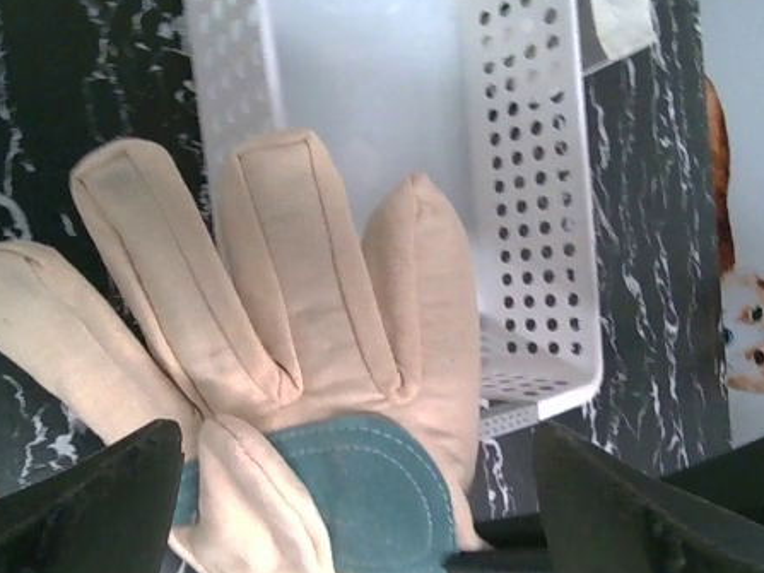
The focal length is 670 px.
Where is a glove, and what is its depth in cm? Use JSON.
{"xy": [325, 353], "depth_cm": 20.6}
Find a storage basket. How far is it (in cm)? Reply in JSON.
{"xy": [424, 50], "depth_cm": 41.4}
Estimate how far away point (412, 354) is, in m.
0.208
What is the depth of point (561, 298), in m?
0.409
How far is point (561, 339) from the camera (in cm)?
41.4
